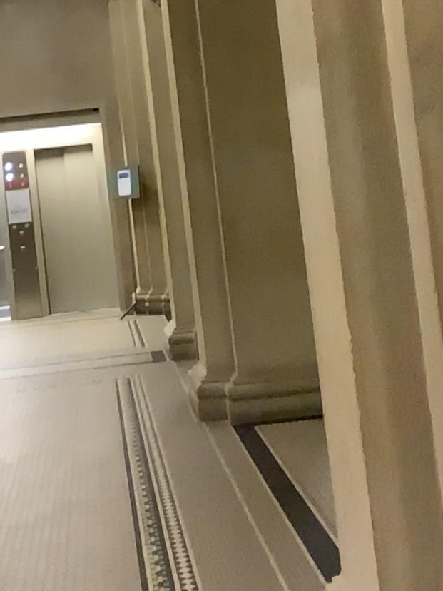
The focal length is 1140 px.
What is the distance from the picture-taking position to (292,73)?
310 cm

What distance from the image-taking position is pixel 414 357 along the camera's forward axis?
3.00 metres

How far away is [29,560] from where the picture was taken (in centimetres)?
486

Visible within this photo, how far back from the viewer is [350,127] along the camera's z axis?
302 centimetres

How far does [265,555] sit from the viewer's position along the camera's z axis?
4.69 m

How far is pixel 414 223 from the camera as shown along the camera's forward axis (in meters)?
2.91
